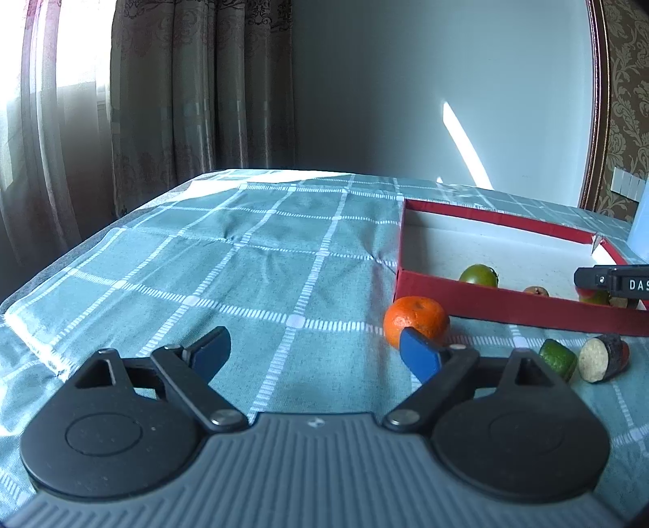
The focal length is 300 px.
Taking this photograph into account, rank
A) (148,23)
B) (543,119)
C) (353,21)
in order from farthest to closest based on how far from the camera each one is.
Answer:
(353,21) > (543,119) > (148,23)

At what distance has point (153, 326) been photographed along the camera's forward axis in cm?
20.3

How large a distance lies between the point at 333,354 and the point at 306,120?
1.222m

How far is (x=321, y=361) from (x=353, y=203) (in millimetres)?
303

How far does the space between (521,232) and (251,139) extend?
3.413ft

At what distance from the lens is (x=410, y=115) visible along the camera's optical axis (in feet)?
3.387

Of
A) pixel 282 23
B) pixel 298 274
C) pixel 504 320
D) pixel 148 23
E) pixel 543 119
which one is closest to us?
pixel 504 320

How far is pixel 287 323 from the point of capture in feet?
0.712

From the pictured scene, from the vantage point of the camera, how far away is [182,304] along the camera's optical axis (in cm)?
23.2

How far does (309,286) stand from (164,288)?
13.1 cm

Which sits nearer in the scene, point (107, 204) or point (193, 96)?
point (107, 204)

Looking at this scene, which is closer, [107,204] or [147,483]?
[147,483]

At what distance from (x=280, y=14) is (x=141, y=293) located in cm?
132.5

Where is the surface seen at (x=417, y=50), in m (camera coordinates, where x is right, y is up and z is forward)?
(0.382, 0.780, 0.900)

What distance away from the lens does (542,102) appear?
75.1 centimetres

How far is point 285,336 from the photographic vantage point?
0.205 m

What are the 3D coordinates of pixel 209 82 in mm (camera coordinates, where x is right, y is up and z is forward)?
(-330, 543, 787)

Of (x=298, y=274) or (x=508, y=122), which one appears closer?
(x=298, y=274)

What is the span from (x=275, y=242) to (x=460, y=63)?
3.414ft

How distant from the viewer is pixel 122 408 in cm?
5.7

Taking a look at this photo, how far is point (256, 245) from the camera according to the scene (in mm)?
328

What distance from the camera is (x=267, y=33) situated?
3.085ft

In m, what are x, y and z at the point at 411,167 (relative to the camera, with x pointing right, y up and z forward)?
(0.378, 0.357, 1.125)
